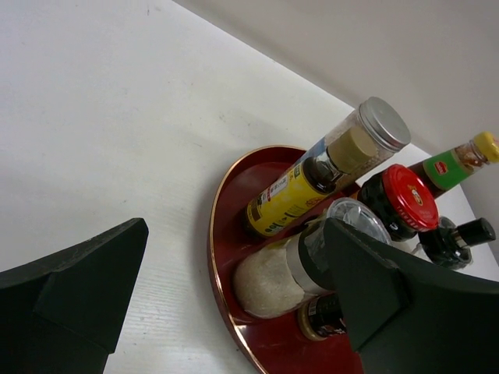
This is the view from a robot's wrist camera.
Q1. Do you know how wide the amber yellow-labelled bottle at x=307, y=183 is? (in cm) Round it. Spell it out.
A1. Four centimetres.

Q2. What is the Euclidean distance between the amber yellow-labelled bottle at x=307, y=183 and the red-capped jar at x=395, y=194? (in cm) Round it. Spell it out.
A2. Eight centimetres.

